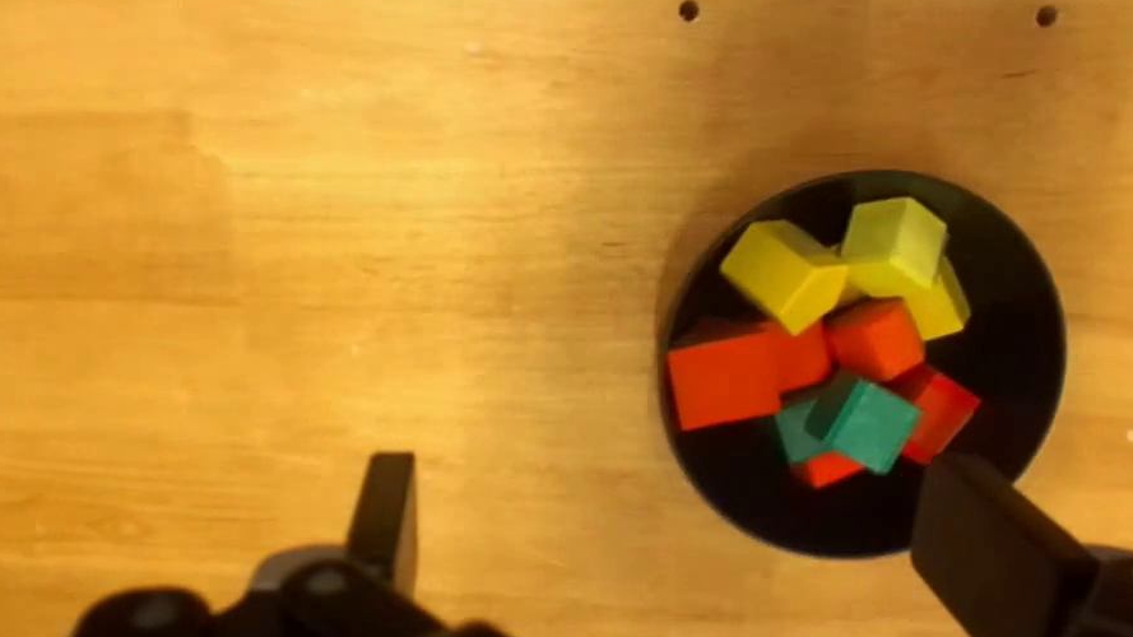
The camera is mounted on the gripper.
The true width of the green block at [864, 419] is 4 centimetres.
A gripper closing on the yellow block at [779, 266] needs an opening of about 5 centimetres.
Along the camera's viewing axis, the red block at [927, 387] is 42 centimetres out.
